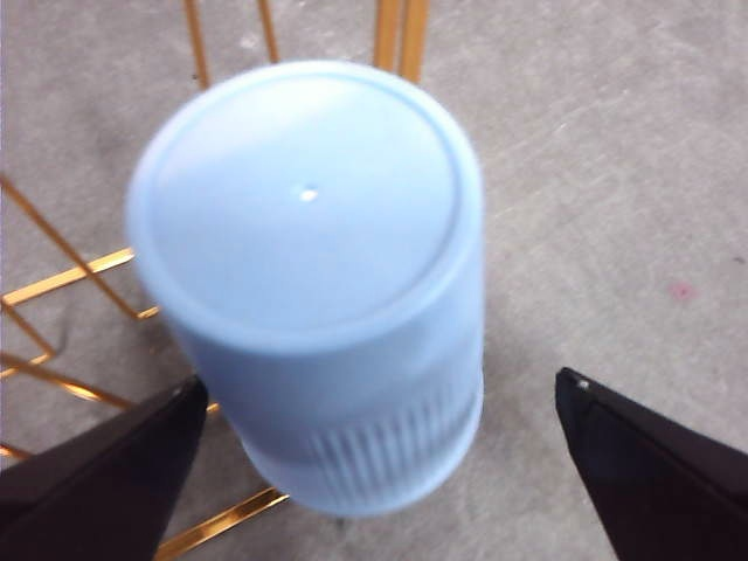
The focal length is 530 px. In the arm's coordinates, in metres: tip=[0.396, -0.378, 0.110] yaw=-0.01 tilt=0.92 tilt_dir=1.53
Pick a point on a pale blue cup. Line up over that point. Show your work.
Pale blue cup: pixel (305, 205)
Spot straight below the gripper: (382, 388)
Gap right in the image ≈ -0.014 m
Gap up in the image ≈ 0.008 m
Image right, in the arm's axes = (cos(yaw), sin(yaw)) = (cos(-0.01), sin(-0.01)) = (1.000, -0.010)
Image up, in the arm's axes = (-sin(yaw), cos(yaw)) = (0.010, 1.000)
Move = gap right · image right + gap up · image up = -0.014 · (1.000, -0.010) + 0.008 · (0.010, 1.000) = (-0.014, 0.008) m
Target = tip + move = (0.396, -0.378) + (-0.014, 0.008) = (0.382, -0.370) m
Length of the move = √((-0.014)² + 0.008²) = 0.016 m
Lined up before the move (within 0.02 m)? 0.016 < 0.02, so yes
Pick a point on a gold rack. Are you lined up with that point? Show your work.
Gold rack: pixel (240, 513)
Spot straight below the gripper: (382, 388)
Gap right in the image ≈ -0.049 m
Gap up in the image ≈ -0.016 m
Image right, in the arm's axes = (cos(yaw), sin(yaw)) = (cos(-0.01), sin(-0.01)) = (1.000, -0.010)
Image up, in the arm's axes = (-sin(yaw), cos(yaw)) = (0.010, 1.000)
Move = gap right · image right + gap up · image up = -0.049 · (1.000, -0.010) + (-0.016) · (0.010, 1.000) = (-0.049, -0.016) m
Target = tip + move = (0.396, -0.378) + (-0.049, -0.016) = (0.347, -0.394) m
Length of the move = √((-0.049)² + (-0.016)²) = 0.052 m
Lined up (within 0.02 m)? 0.052 ≥ 0.02, so no
